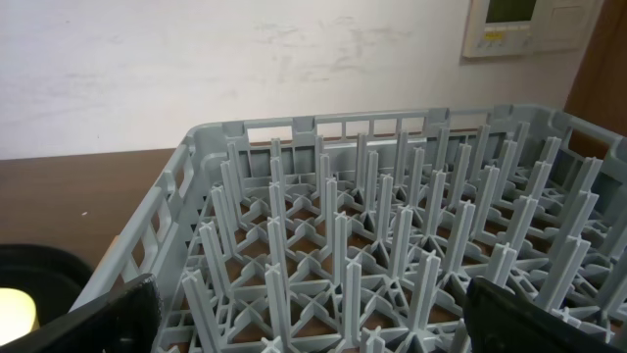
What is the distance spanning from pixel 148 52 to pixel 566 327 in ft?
2.04

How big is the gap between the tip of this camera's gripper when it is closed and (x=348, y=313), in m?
0.16

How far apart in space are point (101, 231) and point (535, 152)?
61.5 centimetres

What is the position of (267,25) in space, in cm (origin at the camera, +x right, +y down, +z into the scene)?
(-7.2, -25.3, 53.6)

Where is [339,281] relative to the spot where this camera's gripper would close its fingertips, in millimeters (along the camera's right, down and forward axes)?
(26, 61, 191)

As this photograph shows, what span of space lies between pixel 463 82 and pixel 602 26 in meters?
0.27

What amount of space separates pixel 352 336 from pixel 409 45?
51.1 cm

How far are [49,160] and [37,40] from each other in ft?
0.70

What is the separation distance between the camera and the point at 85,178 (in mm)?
521

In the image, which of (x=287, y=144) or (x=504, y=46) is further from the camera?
(x=504, y=46)

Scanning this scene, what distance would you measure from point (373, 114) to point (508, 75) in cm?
37.1

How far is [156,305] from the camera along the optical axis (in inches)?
3.71

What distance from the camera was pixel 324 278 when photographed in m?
0.30

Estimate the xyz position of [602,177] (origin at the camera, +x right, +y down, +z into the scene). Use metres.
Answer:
(0.355, 0.003, 0.383)

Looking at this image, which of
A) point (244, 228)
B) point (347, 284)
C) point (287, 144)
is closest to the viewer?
point (347, 284)

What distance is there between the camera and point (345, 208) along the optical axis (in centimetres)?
41.4

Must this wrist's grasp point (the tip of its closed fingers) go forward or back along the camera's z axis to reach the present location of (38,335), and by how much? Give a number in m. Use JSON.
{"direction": "back", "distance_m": 0.035}

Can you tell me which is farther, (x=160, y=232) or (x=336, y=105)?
(x=336, y=105)

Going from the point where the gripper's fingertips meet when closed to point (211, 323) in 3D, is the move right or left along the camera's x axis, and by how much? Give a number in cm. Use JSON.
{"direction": "left", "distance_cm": 7.1}

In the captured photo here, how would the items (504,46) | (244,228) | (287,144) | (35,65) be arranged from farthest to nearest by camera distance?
1. (504,46)
2. (35,65)
3. (287,144)
4. (244,228)

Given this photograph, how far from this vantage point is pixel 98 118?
22.68 inches

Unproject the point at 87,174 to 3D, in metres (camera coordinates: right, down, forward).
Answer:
(-0.381, -0.002, 0.538)

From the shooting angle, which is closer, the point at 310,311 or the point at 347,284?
the point at 347,284

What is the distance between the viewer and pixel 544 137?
461 mm

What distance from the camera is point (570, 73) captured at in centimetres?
63.6

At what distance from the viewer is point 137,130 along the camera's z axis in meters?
0.59

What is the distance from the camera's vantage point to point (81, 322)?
0.213ft
